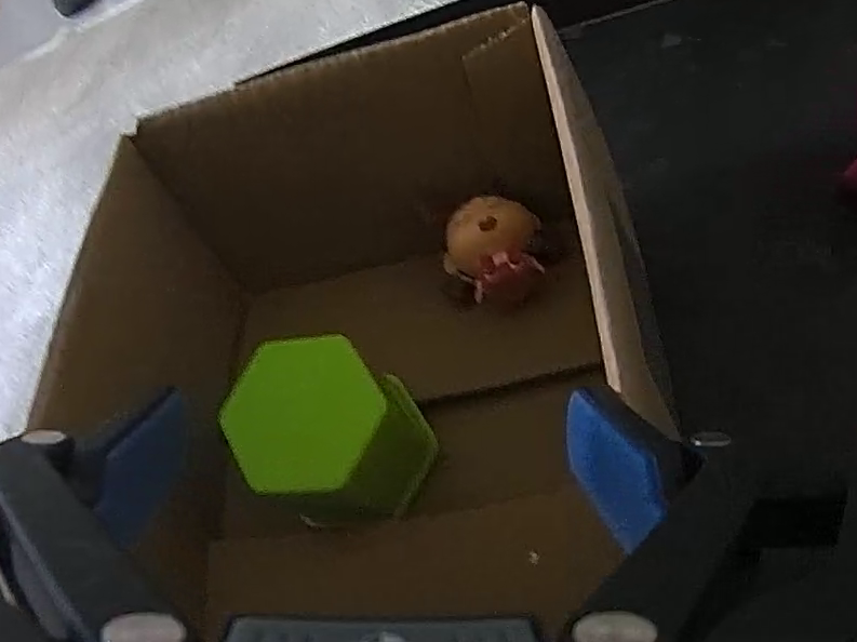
1. If you cut out the green hexagonal block at (319, 432) and the small brown doll at (491, 248) and pasted them in a row keeping their left-to-right order, which would be leftmost, the green hexagonal block at (319, 432) or the small brown doll at (491, 248)?
The green hexagonal block
2. Is the small brown doll at (491, 248)'s pixel column index in the image lower than the green hexagonal block at (319, 432)'s?
No
